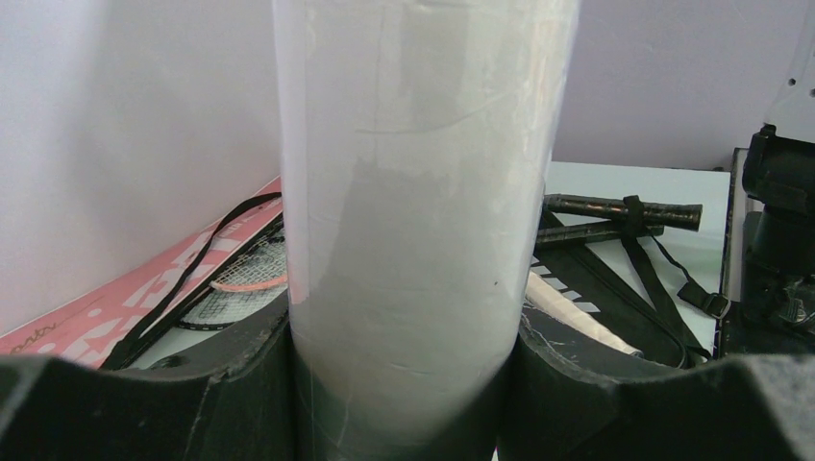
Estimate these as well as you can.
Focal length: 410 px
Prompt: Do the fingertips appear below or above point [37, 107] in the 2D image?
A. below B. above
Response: A. below

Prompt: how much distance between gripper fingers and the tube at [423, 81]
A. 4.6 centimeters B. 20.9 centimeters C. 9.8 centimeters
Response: C. 9.8 centimeters

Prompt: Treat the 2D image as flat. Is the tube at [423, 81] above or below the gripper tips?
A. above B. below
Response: A. above

